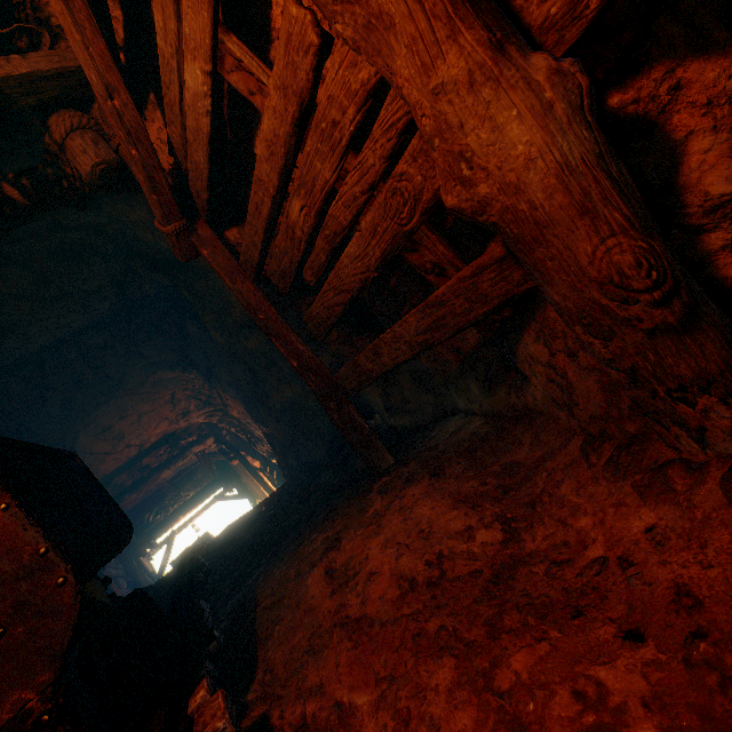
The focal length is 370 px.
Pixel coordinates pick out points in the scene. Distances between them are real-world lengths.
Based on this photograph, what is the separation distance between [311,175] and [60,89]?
8.50 feet

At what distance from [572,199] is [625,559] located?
1082mm

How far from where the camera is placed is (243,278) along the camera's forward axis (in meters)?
3.30

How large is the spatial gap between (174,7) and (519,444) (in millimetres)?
3097

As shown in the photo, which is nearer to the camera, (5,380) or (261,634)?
(261,634)

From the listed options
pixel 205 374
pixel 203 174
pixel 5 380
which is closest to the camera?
pixel 203 174

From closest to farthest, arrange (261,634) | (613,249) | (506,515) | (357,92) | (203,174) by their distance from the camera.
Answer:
1. (613,249)
2. (357,92)
3. (506,515)
4. (261,634)
5. (203,174)

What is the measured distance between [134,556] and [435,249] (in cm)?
1474

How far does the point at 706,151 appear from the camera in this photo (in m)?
1.03

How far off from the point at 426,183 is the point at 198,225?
2.52m

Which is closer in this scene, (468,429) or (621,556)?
(621,556)

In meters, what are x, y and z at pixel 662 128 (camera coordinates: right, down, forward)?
(0.86, -0.69, 1.06)

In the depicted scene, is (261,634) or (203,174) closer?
(261,634)

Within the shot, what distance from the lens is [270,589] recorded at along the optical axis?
8.80 ft

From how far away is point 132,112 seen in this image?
258cm

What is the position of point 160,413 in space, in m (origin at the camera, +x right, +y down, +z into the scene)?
(-5.34, 1.23, 9.52)

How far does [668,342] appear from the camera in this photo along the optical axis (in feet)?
3.22

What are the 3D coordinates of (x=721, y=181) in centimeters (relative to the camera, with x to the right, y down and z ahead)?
(99, -52, 102)

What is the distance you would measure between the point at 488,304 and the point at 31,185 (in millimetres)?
3777

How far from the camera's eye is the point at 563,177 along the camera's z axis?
37.5 inches

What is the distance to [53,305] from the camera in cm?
539

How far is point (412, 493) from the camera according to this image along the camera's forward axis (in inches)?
95.0

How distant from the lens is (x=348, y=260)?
2.20 metres
